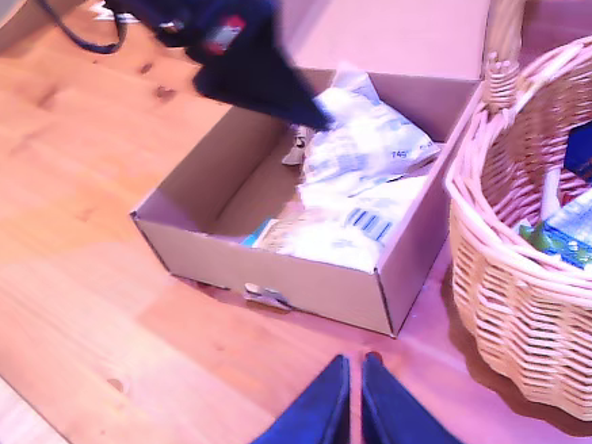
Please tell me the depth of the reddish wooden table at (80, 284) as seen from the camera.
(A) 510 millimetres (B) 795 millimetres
A
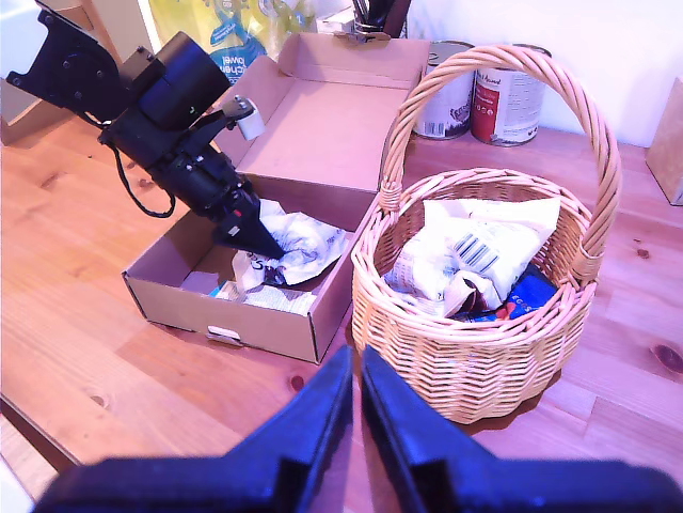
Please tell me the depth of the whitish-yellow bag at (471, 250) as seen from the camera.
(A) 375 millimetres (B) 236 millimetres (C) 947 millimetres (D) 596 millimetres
A
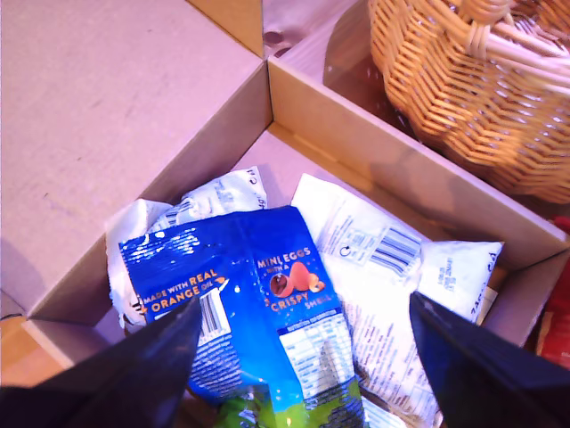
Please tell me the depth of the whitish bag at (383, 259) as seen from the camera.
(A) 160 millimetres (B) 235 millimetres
B
